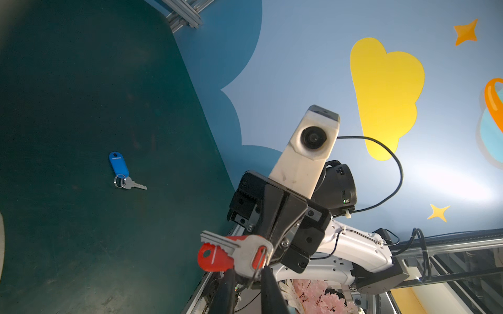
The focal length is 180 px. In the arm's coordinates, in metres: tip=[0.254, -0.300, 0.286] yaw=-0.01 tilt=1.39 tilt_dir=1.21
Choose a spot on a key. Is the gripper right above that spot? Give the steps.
Key: pixel (128, 183)
Going straight down, the gripper lands at: (26, 309)
Offset right in the picture: about 0.031 m
Offset up in the picture: about 0.178 m
Picture right, in the arm's axes = (cos(yaw), sin(yaw)) = (cos(-0.01), sin(-0.01)) = (1.000, -0.010)
Picture up, in the arm's axes = (-sin(yaw), cos(yaw)) = (0.010, 1.000)
Move = offset right * picture right + offset up * picture up = 0.031 * (1.000, -0.010) + 0.178 * (0.010, 1.000) = (0.033, 0.178) m
Target = tip + move = (0.254, -0.300) + (0.033, 0.178) = (0.287, -0.122) m
Distance to move = sqrt(0.033^2 + 0.178^2) = 0.181 m
Lined up (within 0.02 m)? 0.181 >= 0.02, so no
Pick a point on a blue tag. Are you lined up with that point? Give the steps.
Blue tag: pixel (118, 161)
Going straight down, the gripper lands at: (26, 309)
Offset right in the picture: about -0.002 m
Offset up in the picture: about 0.202 m
Picture right, in the arm's axes = (cos(yaw), sin(yaw)) = (cos(-0.01), sin(-0.01)) = (1.000, -0.010)
Picture up, in the arm's axes = (-sin(yaw), cos(yaw)) = (0.010, 1.000)
Move = offset right * picture right + offset up * picture up = -0.002 * (1.000, -0.010) + 0.202 * (0.010, 1.000) = (0.000, 0.202) m
Target = tip + move = (0.254, -0.300) + (0.000, 0.202) = (0.254, -0.098) m
Distance to move = sqrt(0.000^2 + 0.202^2) = 0.202 m
Lined up (within 0.02 m)? 0.202 >= 0.02, so no
